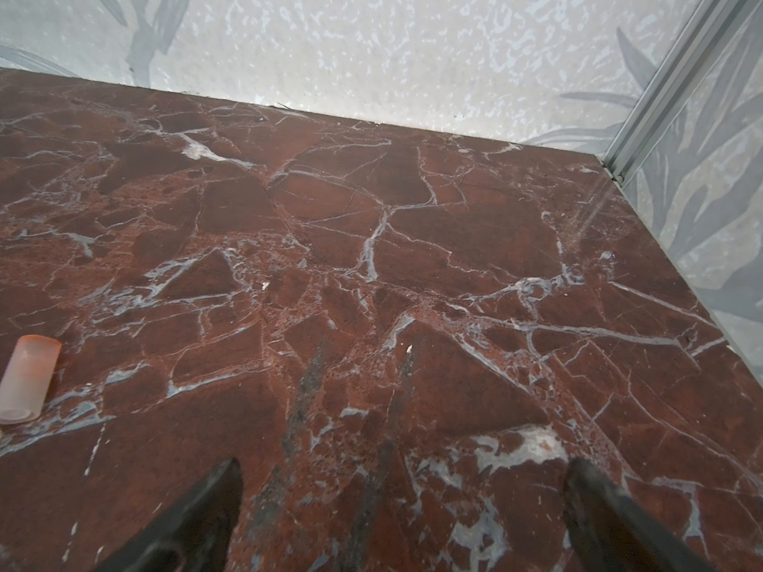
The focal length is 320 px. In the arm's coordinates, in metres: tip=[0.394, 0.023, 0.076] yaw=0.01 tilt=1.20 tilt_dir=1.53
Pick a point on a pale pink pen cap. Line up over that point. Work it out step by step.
Pale pink pen cap: at (18, 402)
Spot straight below the gripper: (375, 517)
Gap right in the image ≈ -0.161 m
Gap up in the image ≈ 0.036 m
Image right, in the arm's axes = (cos(yaw), sin(yaw)) = (cos(0.01), sin(0.01)) = (1.000, 0.010)
Image up, in the arm's axes = (-sin(yaw), cos(yaw)) = (-0.010, 1.000)
Move = gap right · image right + gap up · image up = -0.161 · (1.000, 0.010) + 0.036 · (-0.010, 1.000) = (-0.161, 0.034) m
Goal = tip + move = (0.394, 0.023) + (-0.161, 0.034) = (0.233, 0.057) m
Distance to move = √((-0.161)² + 0.034²) = 0.165 m
Lined up before moving (within 0.02 m)? 0.165 ≥ 0.02, so no
